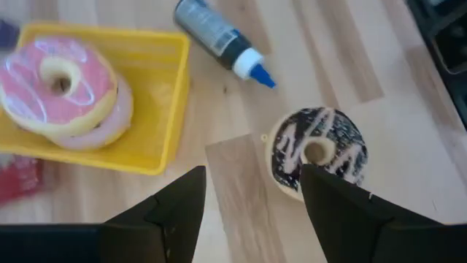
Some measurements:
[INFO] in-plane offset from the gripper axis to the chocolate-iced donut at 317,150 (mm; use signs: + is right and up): 59, -26
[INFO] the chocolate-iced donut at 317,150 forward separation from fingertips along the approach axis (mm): 85
